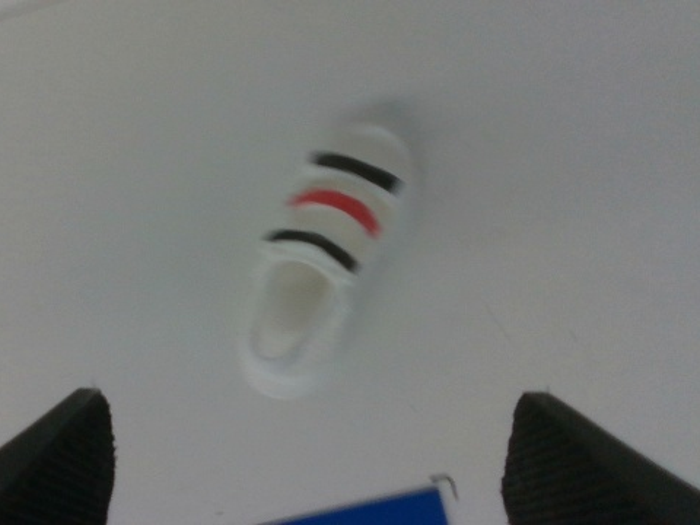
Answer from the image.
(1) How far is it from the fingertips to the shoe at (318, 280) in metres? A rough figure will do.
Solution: 0.18
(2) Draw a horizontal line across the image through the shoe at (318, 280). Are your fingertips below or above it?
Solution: below
